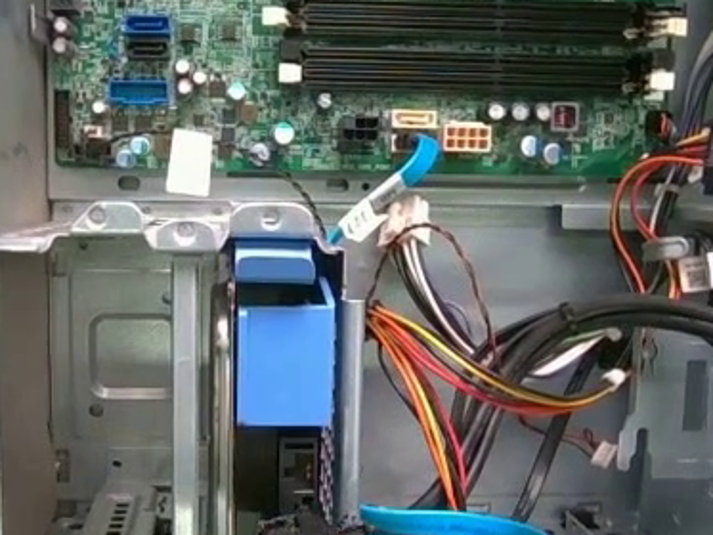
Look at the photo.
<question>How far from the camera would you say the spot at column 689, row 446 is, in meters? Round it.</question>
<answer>0.29 m</answer>
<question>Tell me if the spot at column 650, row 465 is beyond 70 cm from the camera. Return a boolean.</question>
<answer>false</answer>
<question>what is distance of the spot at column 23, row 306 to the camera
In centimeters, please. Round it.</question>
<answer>26 cm</answer>
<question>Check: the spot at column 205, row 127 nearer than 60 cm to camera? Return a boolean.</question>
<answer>true</answer>
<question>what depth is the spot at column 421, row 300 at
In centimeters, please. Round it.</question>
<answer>30 cm</answer>
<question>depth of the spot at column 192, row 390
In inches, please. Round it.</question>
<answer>6 in</answer>
